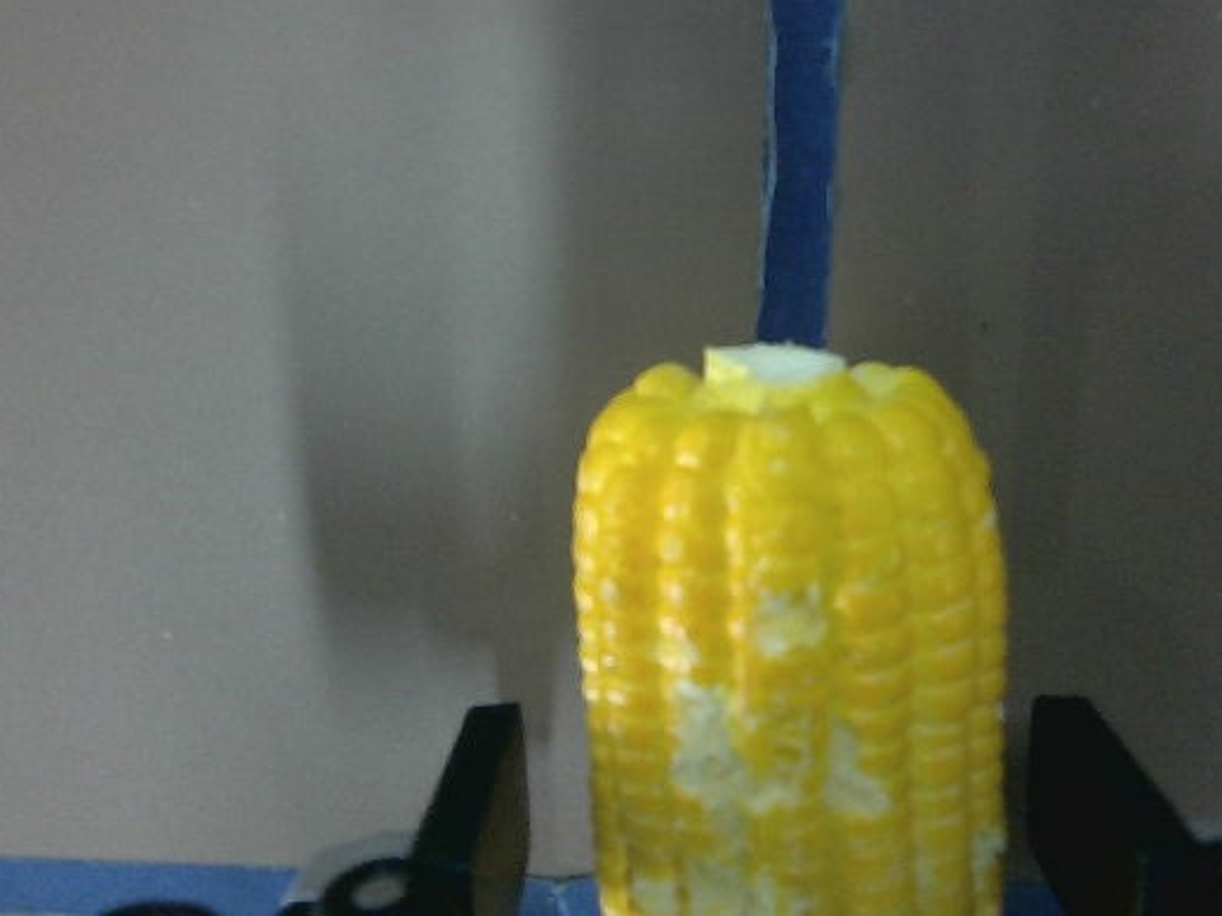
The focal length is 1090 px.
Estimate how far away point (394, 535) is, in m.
0.162
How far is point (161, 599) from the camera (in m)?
0.164
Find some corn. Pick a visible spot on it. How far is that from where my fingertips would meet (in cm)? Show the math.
Where the fingertips would meet: pixel (773, 746), depth ≈ 16.0 cm
Corn: pixel (789, 585), depth ≈ 10.9 cm
Forward = object depth − fingertip depth = 10.9 − 16.0 = -5.1 cm
Right of the fingertips ≈ -0.2 cm
Down from the fingertips ≈ -3.4 cm
Distance = √(forward² + right² + down²) = √((-5.1)² + (-0.2)² + (-3.4)²) = 6.1 cm
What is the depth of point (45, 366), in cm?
15.8
